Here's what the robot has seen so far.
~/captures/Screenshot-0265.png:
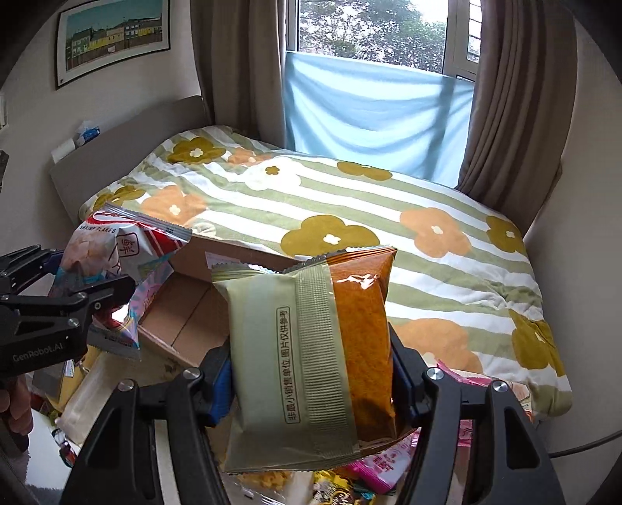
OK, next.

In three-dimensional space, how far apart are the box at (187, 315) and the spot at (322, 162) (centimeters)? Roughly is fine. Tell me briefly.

Somewhere around 96 cm.

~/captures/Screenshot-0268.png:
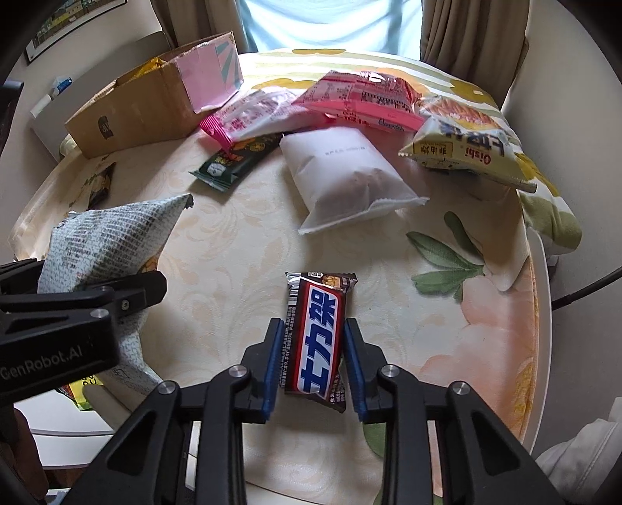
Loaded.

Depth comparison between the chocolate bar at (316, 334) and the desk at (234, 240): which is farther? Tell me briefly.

The desk, I'd say.

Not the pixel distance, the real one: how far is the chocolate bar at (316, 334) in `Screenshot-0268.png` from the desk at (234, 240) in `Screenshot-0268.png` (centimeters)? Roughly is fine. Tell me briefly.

9 cm

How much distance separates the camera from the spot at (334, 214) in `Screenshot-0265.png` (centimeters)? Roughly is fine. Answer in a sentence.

It's roughly 82 cm from the lens.

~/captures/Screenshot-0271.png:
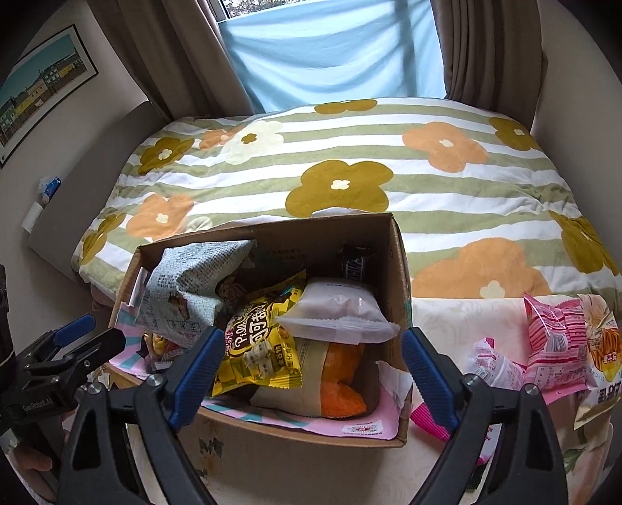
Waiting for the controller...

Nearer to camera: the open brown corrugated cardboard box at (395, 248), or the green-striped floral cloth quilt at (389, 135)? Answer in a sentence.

The open brown corrugated cardboard box sits closer.

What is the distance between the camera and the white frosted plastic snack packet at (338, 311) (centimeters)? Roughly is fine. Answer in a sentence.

Its depth is about 17 cm.

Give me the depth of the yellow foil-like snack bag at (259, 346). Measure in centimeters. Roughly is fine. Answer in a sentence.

It's 17 cm away.

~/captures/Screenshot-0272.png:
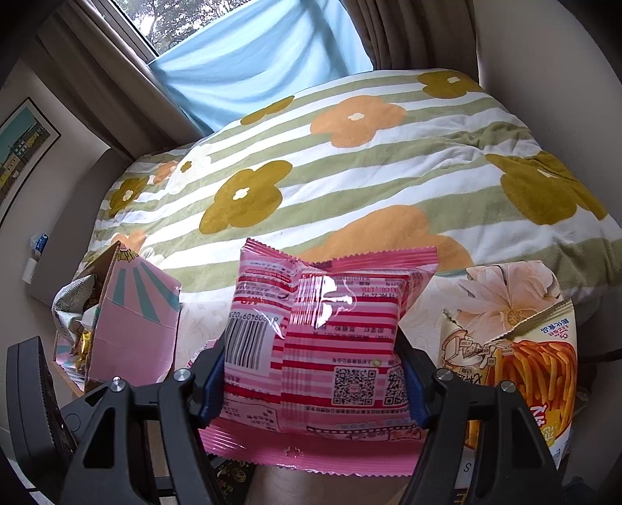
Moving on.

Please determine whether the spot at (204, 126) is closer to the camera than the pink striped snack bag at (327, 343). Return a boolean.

false

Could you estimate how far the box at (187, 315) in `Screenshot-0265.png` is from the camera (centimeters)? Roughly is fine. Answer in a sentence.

The box at (187, 315) in `Screenshot-0265.png` sits about 34 cm away.

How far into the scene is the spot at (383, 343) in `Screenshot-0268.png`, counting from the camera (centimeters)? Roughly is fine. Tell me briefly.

About 12 cm from the camera.

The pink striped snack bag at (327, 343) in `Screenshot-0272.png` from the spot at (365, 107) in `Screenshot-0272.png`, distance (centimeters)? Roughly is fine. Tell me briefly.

approx 73 cm

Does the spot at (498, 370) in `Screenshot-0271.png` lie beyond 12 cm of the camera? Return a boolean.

true

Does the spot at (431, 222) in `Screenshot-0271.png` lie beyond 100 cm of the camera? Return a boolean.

false

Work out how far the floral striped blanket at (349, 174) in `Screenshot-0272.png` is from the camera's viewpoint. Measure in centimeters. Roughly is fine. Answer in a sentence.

The floral striped blanket at (349, 174) in `Screenshot-0272.png` sits about 50 cm away.

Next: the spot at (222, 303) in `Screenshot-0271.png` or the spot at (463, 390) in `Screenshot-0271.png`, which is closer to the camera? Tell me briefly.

The spot at (463, 390) in `Screenshot-0271.png`, it seems.

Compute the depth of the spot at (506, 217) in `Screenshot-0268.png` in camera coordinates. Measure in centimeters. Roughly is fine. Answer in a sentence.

The camera is 15 cm from the spot at (506, 217) in `Screenshot-0268.png`.

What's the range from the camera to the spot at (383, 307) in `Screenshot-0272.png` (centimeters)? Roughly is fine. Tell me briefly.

Depth: 9 cm.

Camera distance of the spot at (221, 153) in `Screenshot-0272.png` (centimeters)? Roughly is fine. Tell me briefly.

About 81 cm from the camera.

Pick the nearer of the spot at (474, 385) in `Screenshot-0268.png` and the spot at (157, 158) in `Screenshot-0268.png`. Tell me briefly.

Looks like the spot at (474, 385) in `Screenshot-0268.png`.

